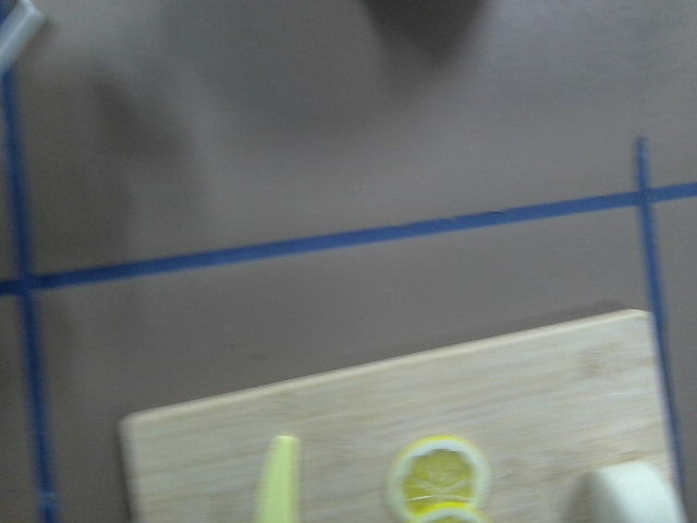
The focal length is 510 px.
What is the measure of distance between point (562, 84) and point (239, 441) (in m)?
0.309

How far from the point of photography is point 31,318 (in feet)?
1.015

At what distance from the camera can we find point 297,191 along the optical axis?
0.323m

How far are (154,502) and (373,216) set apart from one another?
0.217 meters

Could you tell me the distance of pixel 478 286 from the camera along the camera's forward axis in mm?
331

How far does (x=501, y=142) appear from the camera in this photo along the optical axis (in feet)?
1.095

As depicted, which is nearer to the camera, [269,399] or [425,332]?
[269,399]

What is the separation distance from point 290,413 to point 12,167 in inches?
8.98

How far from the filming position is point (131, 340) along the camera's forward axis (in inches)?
12.33

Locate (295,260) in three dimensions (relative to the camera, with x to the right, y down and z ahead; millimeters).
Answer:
(-34, -2, 322)

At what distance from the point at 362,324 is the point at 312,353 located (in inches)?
1.45

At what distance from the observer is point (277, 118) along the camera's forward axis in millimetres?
323

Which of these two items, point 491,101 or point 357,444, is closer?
point 357,444

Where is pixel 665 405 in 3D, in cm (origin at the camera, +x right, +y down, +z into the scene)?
(21.2, 9.5, 33.8)

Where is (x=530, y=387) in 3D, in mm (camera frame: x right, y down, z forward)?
(115, 78, 321)

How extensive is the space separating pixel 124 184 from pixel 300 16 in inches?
6.08

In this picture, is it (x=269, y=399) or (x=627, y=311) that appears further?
(x=627, y=311)

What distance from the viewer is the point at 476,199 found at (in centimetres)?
33.2

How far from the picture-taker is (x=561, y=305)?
1.100ft

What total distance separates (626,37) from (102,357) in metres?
0.401

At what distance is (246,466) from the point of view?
0.985 ft
